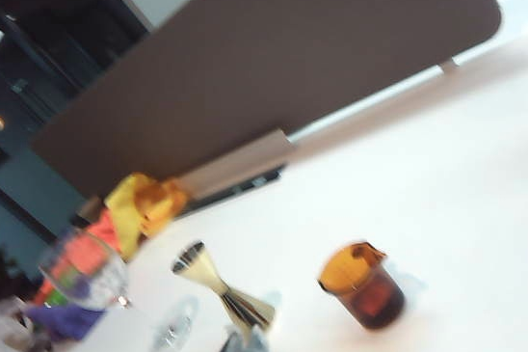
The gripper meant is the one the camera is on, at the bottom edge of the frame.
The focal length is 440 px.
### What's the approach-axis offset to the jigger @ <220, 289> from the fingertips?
Approx. 27.8 centimeters

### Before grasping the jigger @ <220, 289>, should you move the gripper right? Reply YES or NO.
NO

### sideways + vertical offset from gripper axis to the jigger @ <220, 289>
Left: 7.1 centimeters, then down: 28.3 centimeters

